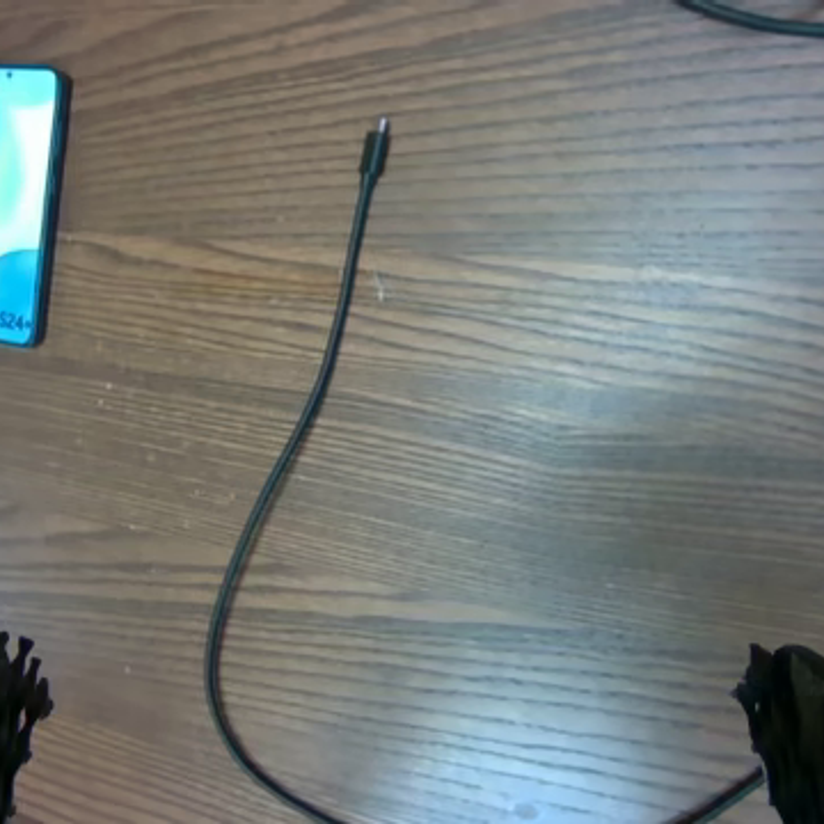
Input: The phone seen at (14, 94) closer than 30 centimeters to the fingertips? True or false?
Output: false
